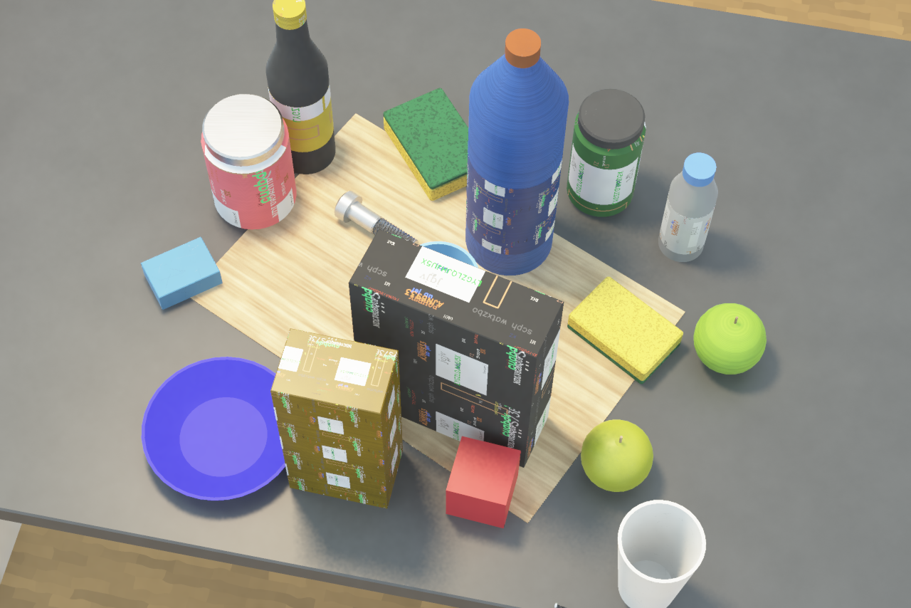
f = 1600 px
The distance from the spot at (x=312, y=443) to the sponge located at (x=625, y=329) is 1.1 ft.
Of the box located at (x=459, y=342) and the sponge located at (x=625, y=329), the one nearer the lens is the box.
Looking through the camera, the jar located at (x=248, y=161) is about 5.0 ft away.
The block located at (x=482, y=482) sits 4.7 ft from the camera.
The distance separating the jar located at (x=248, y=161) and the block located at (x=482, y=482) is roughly 1.2 ft.
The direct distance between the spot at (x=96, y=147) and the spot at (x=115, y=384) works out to 0.9 ft.
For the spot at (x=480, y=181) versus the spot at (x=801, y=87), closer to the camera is the spot at (x=480, y=181).
